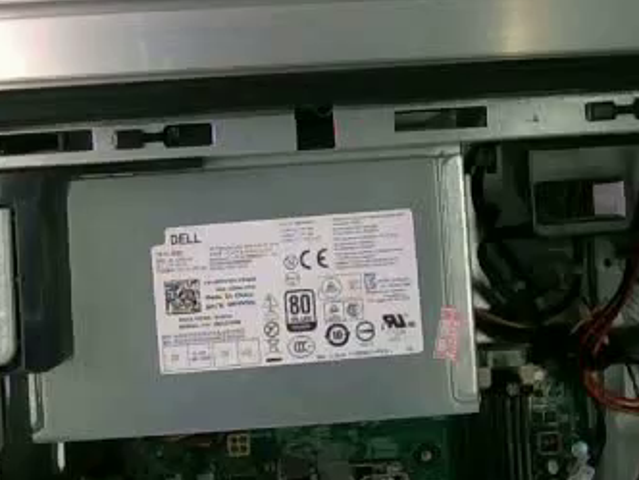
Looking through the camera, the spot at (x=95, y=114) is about 0.207m away.
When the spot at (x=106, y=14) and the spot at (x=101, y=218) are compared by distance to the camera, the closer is the spot at (x=101, y=218).
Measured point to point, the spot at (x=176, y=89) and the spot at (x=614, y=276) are 0.253m apart.
